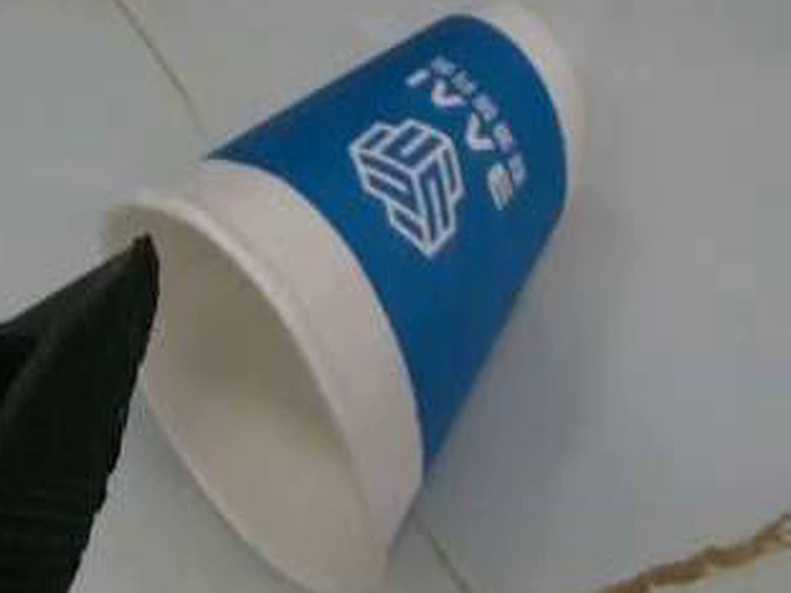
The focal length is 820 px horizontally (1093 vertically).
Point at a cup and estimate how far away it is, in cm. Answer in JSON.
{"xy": [348, 252], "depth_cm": 16.3}
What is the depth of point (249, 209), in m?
0.163
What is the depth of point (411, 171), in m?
0.181
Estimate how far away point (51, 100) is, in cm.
30.6
